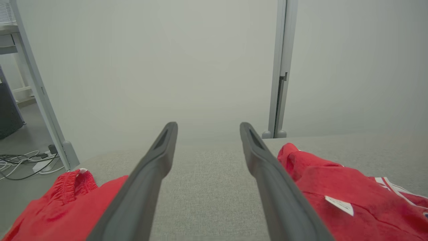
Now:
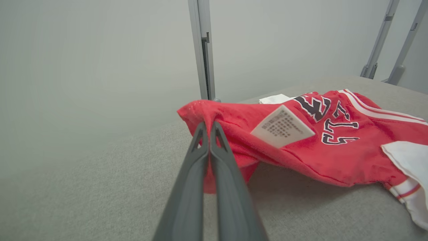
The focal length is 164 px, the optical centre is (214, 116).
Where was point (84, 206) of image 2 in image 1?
[190, 175]
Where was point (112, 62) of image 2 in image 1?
[208, 85]
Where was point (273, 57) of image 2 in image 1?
[348, 100]
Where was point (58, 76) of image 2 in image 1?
[171, 89]
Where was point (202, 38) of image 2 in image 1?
[281, 76]
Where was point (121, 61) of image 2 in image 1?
[214, 86]
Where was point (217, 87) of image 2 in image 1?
[285, 119]
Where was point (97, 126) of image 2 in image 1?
[183, 130]
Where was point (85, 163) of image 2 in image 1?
[186, 150]
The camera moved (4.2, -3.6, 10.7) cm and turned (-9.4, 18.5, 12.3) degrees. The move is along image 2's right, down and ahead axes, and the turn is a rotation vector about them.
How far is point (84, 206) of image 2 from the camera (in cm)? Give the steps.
In image 1: (190, 175)
Lens distortion: too large to triangulate
Depth by eye ≈ 21.0 cm
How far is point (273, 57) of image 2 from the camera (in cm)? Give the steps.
In image 1: (348, 100)
Lens distortion: small
Corrected for the turn = (348, 100) rotated by (9.4, -18.5, -12.3) degrees = (272, 58)
Parallax in x = 272 - 273 = -1 px, too small to triangulate
Depth by eye ≈ 70.9 cm
